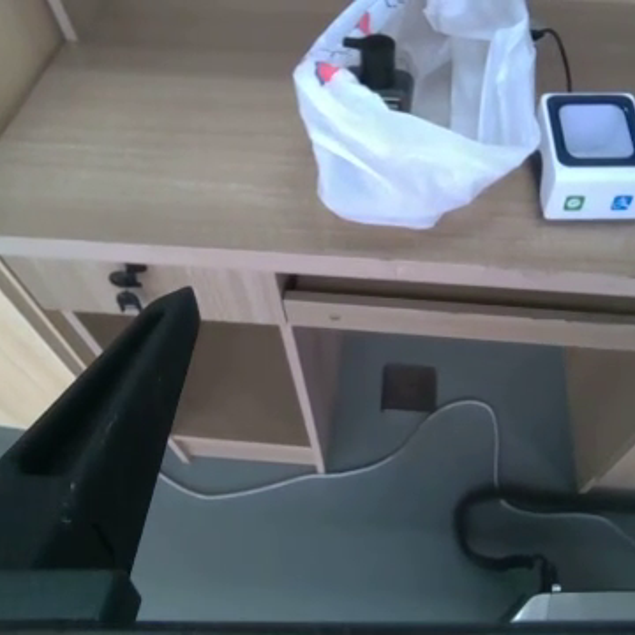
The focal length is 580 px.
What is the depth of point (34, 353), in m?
0.78
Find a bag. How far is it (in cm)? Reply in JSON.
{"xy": [408, 164], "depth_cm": 46.2}
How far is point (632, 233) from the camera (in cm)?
51.8
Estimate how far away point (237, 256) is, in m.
0.51
